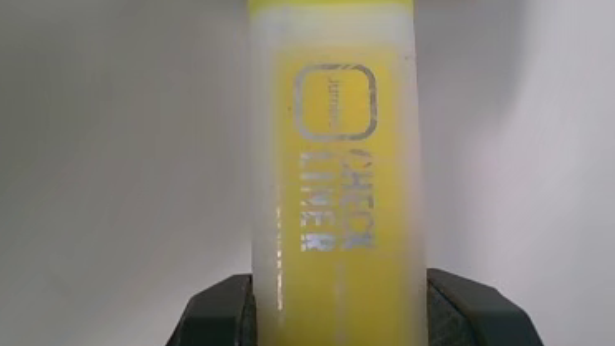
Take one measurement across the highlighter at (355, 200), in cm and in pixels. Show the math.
True size ≈ 2.2 cm
Edges: (257, 204), (419, 199)
Apparent size = √((419 − 257)² + (204 − 199)²) = 162 px
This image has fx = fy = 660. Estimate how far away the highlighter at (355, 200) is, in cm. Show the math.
Depth = focal length × true size ÷ apparent size = 660 × 2.2 ÷ 162 = 9.0 cm
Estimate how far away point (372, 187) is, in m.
0.088
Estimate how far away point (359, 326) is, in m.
0.086
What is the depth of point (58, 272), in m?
0.148
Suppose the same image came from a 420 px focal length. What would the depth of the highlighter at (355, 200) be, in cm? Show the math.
Depth = focal length × true size ÷ apparent size = 420 × 2.2 ÷ 162 = 5.7 cm
